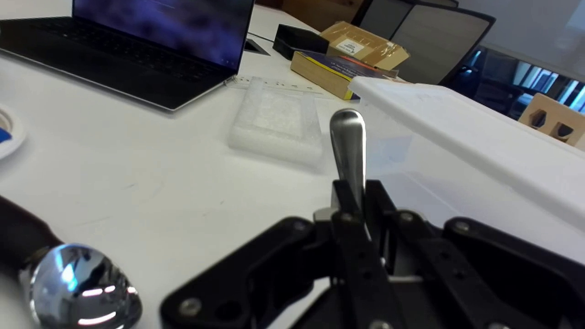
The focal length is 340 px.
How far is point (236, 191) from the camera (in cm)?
34.0
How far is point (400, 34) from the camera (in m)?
1.594
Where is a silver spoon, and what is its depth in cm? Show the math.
Pixel: (348, 139)
Opposite edges: (335, 160), (365, 158)
Apparent size = √((365 - 335)² + (160 - 158)²) = 30 px
True size ≈ 1.6 cm
Depth = focal length × true size / apparent size = 340 × 1.6 / 30 = 18.1 cm
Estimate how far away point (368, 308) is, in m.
0.074
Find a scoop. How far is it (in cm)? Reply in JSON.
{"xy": [82, 288], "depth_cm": 17.5}
